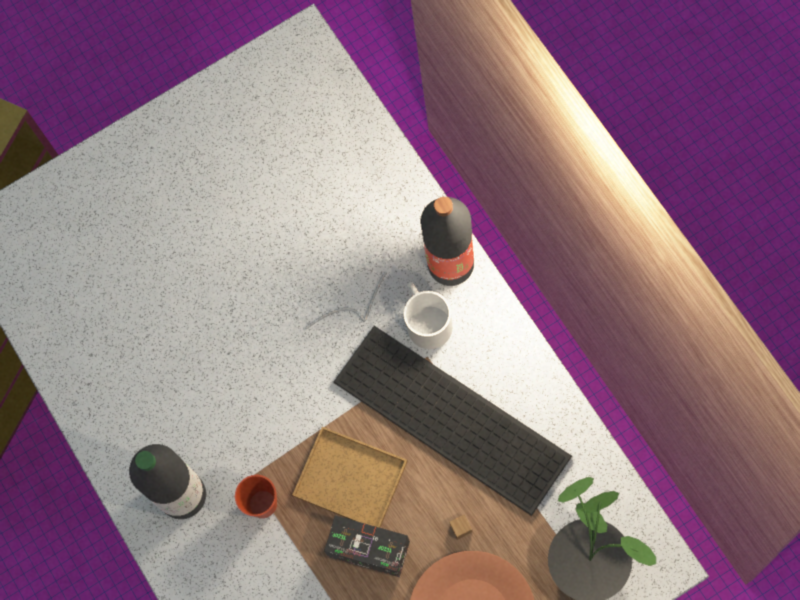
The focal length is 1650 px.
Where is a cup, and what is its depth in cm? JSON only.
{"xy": [256, 496], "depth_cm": 295.5}
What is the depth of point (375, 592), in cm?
289.3
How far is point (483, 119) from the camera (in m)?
3.507
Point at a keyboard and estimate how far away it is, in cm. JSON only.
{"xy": [453, 420], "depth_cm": 295.8}
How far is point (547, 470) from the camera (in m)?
2.918
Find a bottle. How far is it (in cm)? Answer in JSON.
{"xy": [448, 240], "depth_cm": 282.4}
